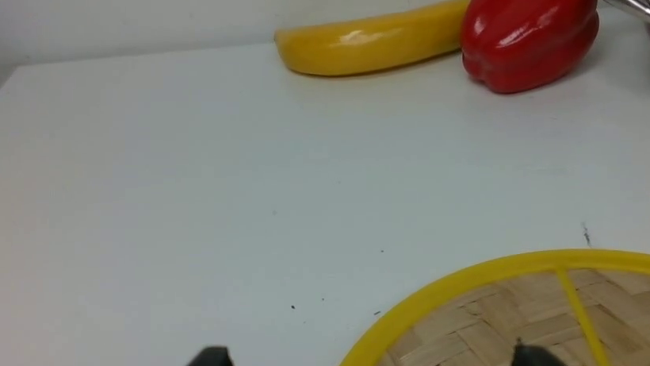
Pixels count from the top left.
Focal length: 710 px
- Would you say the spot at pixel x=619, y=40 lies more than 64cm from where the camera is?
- nope
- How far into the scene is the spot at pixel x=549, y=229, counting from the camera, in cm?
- 33.9cm
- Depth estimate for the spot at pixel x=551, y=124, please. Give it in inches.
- 16.2in
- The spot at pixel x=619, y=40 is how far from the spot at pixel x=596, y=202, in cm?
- 18.0cm
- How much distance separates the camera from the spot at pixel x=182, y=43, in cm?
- 54.5cm
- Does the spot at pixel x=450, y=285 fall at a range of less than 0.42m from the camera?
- yep
